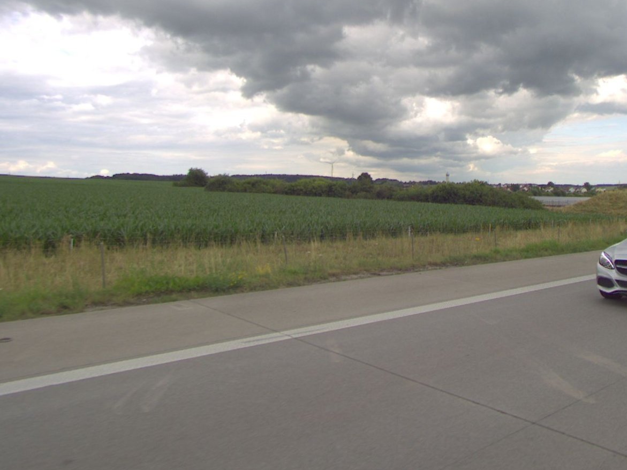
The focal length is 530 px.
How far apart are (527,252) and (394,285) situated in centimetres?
685

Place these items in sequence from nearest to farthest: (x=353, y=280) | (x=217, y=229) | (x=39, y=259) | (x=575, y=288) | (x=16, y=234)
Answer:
(x=575, y=288), (x=353, y=280), (x=39, y=259), (x=16, y=234), (x=217, y=229)

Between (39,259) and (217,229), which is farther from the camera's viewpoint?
(217,229)

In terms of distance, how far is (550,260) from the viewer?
13.1 m

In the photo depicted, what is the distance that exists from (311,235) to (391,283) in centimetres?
1941

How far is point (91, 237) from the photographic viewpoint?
23.7 metres

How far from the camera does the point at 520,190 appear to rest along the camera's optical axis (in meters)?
77.0

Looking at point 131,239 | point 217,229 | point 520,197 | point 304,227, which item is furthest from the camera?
point 520,197

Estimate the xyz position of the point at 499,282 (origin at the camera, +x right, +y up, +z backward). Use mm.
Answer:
(3434, -843, -9600)

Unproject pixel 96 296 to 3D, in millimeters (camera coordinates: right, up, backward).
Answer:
(-3161, -861, -8120)

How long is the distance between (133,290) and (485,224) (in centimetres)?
3308

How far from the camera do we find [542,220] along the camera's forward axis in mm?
43265

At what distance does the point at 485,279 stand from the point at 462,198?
7057 cm

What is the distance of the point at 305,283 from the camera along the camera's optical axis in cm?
946

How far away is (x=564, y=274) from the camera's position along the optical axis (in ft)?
34.9

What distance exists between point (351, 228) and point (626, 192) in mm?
54112

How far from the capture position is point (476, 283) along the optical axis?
950cm

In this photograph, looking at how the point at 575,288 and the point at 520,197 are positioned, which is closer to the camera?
the point at 575,288

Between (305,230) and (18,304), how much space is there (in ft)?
70.1

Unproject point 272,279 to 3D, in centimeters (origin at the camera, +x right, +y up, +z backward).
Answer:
(-71, -77, -974)

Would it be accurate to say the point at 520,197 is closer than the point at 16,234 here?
No

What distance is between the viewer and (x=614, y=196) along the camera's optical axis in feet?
221

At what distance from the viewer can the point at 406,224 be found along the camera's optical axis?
3310cm
